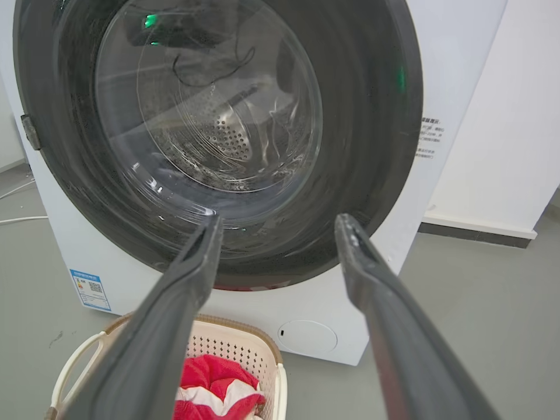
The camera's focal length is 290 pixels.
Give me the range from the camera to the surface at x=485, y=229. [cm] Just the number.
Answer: 104.4
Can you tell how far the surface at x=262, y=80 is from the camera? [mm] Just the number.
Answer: 374
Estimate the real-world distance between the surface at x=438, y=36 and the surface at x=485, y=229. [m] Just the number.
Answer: 0.983
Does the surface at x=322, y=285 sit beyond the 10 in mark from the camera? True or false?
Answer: true
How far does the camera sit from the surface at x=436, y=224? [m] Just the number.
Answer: 1.067
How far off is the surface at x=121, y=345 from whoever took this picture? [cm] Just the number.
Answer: 6.7
